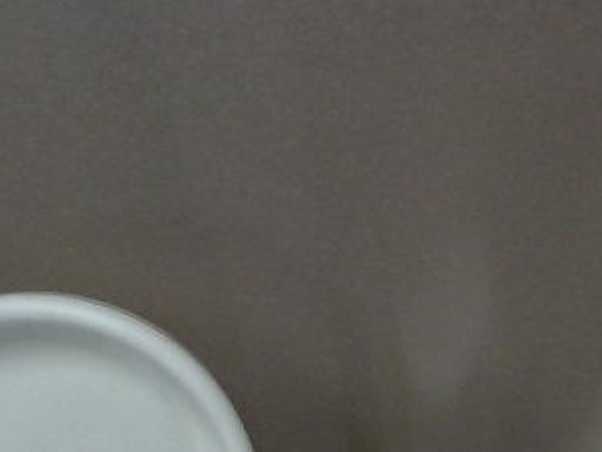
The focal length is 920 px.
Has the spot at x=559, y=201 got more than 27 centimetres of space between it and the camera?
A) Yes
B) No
B
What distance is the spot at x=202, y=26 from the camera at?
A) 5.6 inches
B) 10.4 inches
A
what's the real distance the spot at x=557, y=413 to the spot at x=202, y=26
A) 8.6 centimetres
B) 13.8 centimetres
A
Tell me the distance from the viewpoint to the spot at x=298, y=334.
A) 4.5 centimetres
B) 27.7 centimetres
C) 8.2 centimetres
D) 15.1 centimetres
D
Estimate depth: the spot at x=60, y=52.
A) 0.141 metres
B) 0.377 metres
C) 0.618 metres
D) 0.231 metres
A
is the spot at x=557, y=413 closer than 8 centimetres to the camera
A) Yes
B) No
B
